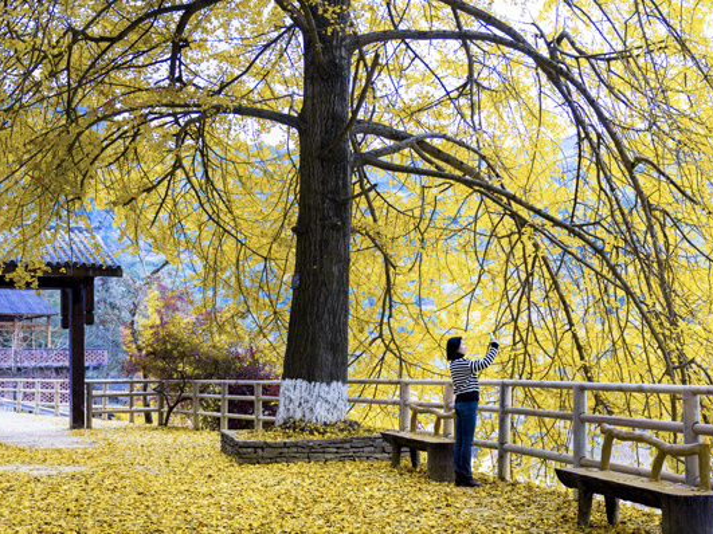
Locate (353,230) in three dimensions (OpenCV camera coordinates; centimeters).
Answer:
(-4, -50, 1054)

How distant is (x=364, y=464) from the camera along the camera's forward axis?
8.55m

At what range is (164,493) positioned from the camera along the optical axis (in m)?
6.79

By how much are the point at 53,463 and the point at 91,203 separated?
543 cm

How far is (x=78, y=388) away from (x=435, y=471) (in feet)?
32.6

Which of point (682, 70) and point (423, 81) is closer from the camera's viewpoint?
point (682, 70)

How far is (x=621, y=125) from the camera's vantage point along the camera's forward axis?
7391 mm

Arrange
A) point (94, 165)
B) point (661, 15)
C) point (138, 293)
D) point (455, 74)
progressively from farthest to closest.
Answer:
point (138, 293)
point (455, 74)
point (94, 165)
point (661, 15)

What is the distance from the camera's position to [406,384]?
9153mm

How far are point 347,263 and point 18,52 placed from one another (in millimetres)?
4531

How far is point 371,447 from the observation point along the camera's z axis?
29.2ft

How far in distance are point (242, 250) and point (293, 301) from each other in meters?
3.43

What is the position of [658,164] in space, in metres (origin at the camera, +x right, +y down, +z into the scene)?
(2.83, -0.96, 7.38)

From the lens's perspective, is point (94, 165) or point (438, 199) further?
point (438, 199)

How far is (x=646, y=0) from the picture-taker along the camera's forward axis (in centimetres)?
619

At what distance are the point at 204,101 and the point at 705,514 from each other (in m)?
6.28

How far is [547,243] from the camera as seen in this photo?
10966 mm

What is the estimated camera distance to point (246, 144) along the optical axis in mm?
13384

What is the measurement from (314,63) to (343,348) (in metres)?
3.65

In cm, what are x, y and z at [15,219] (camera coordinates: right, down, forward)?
(-350, -49, 803)

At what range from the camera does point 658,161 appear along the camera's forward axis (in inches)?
288

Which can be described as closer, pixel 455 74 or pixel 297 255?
pixel 297 255

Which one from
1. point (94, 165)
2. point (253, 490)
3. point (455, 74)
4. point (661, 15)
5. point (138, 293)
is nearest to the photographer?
point (661, 15)
